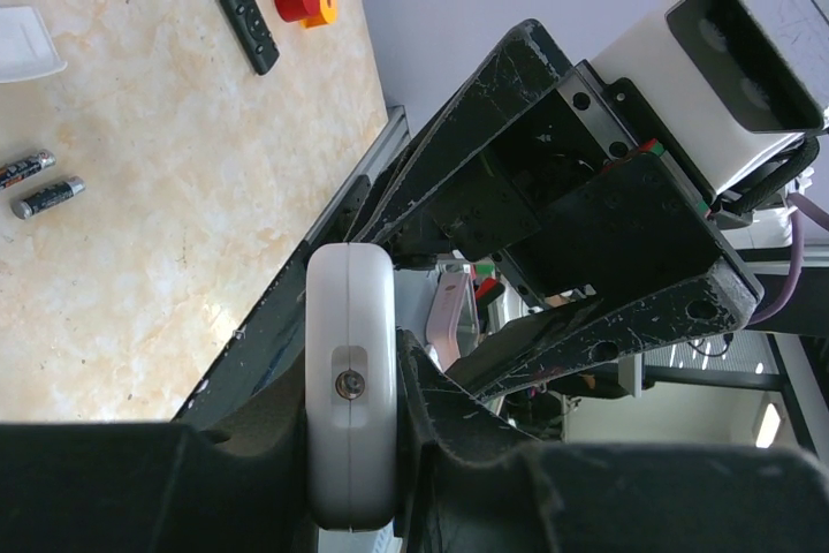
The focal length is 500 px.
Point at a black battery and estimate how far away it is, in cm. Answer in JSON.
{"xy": [62, 190], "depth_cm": 28.8}
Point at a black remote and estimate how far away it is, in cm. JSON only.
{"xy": [263, 58], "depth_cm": 45.9}
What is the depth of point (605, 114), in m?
0.16
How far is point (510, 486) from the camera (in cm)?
3.9
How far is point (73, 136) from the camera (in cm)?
30.3
